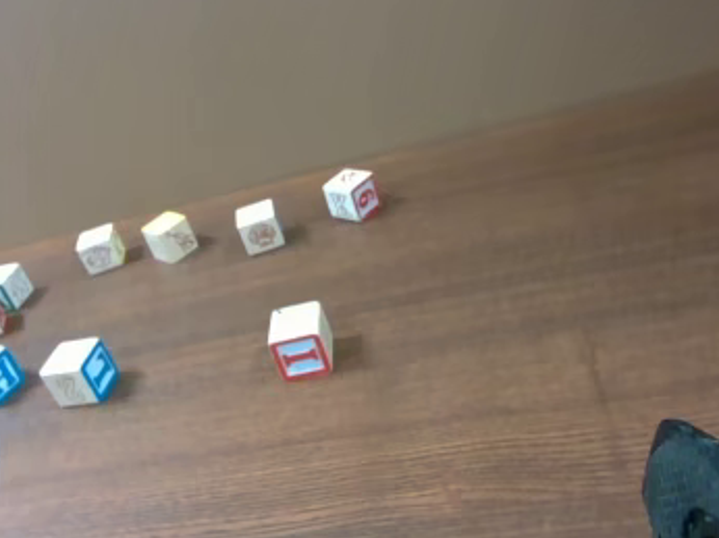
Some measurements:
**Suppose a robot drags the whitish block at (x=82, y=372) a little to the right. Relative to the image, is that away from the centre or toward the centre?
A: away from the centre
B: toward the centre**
B

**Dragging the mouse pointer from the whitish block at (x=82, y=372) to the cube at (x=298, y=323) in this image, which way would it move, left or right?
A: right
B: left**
A

